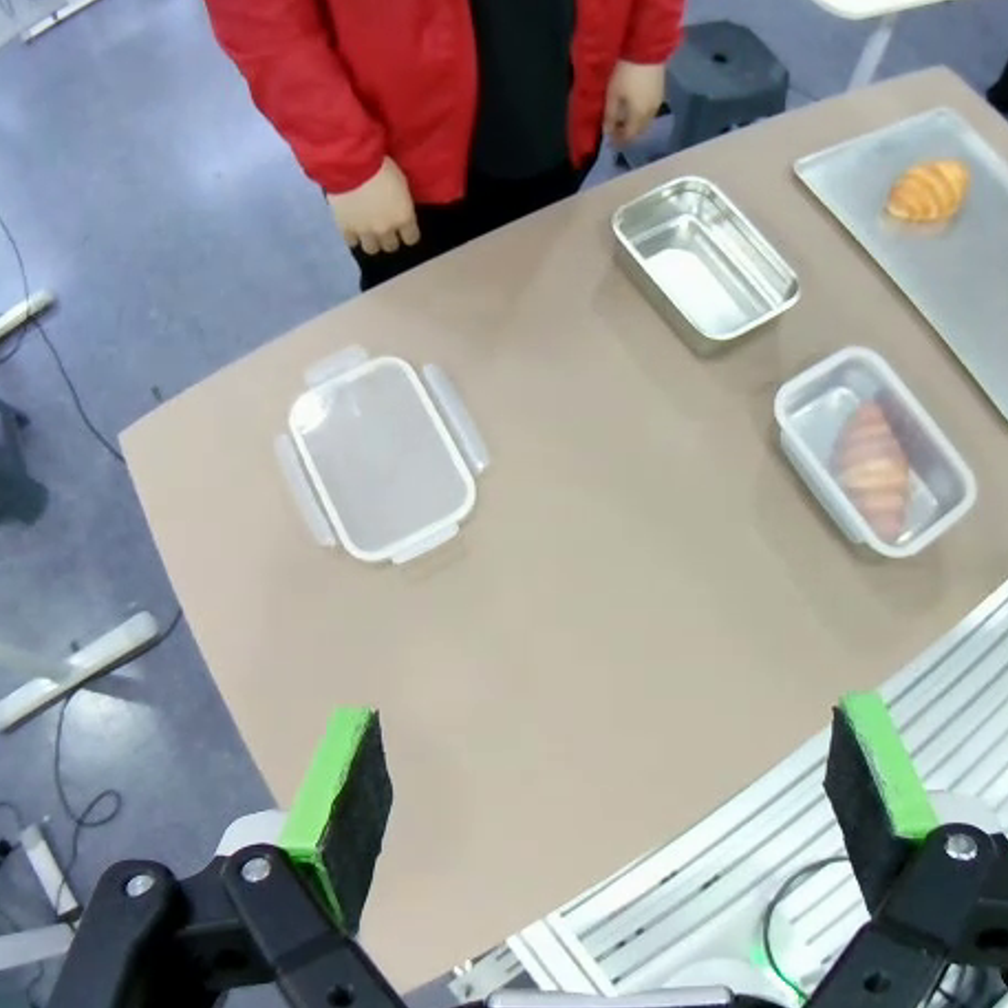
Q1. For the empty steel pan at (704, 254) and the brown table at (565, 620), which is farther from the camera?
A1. empty steel pan

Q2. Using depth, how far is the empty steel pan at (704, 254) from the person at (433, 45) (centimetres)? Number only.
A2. 35.9

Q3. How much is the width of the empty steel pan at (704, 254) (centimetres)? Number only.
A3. 18.1

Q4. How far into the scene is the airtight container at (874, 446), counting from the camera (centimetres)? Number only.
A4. 72.7

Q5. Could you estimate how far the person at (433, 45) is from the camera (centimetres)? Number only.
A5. 63.6

